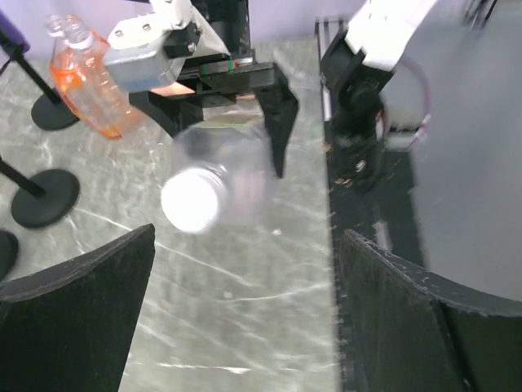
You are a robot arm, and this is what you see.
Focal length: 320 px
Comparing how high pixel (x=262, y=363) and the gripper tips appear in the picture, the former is lower.
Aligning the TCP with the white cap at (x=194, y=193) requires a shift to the left.
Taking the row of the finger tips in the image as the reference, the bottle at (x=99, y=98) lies above it.
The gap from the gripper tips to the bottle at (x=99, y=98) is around 0.45 metres.
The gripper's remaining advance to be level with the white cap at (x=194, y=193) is 0.05 metres.
